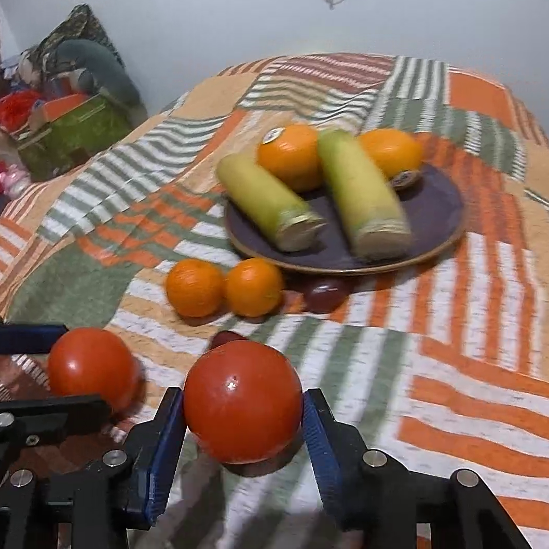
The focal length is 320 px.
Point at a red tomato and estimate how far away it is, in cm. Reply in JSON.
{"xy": [243, 392], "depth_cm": 9.9}
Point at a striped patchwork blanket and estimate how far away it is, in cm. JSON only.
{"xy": [505, 359], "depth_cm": 13.1}
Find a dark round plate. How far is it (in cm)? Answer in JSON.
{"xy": [433, 204], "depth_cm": 20.1}
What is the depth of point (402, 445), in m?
0.12
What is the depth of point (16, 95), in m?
1.02
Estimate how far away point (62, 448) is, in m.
0.15
